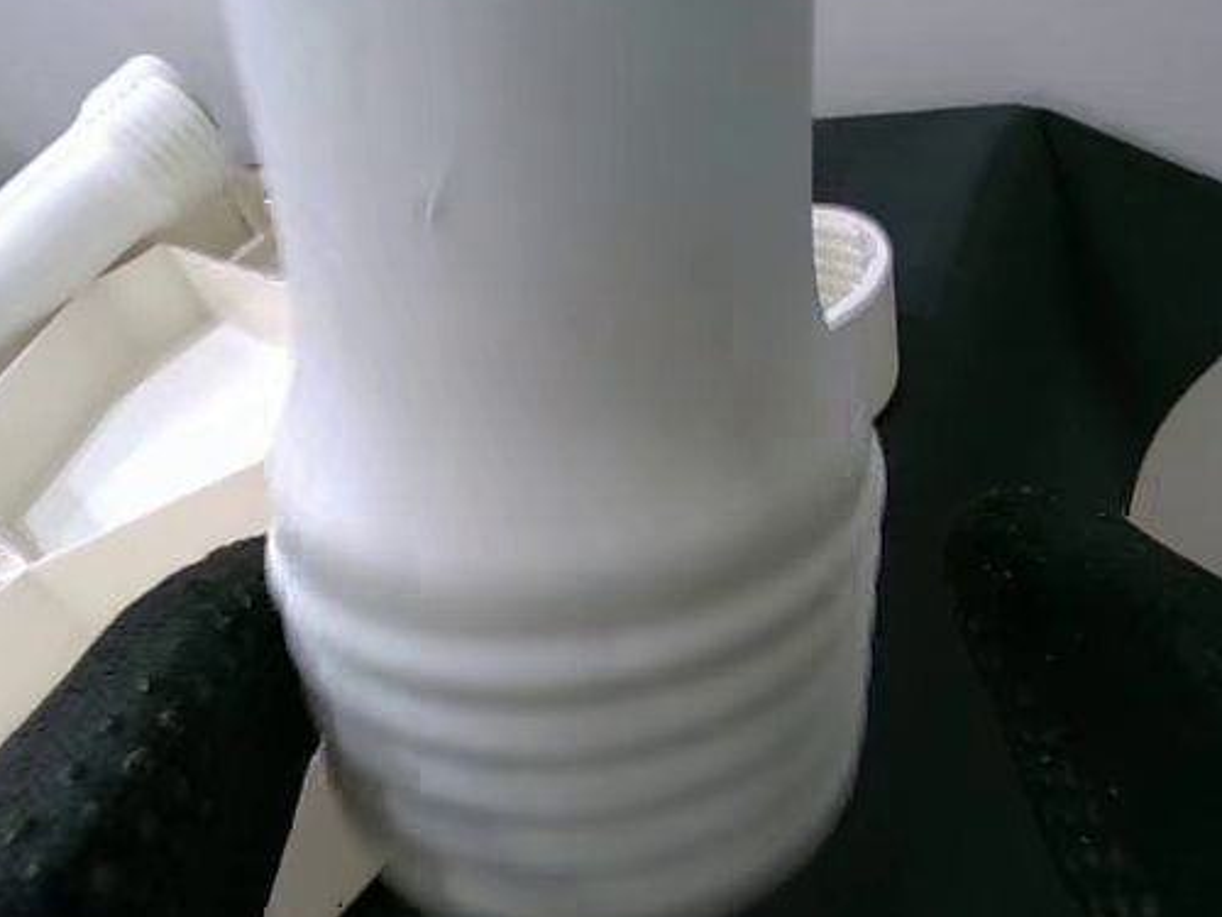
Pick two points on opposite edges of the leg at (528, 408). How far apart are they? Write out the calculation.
Real size ≈ 4.2 cm
Endpoints: (278, 433), (847, 378)
Size in pixels = √((847 - 278)² + (433 - 378)²) = 572 px
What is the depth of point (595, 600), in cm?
6.5
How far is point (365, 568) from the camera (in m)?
0.069
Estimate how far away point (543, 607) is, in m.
0.065
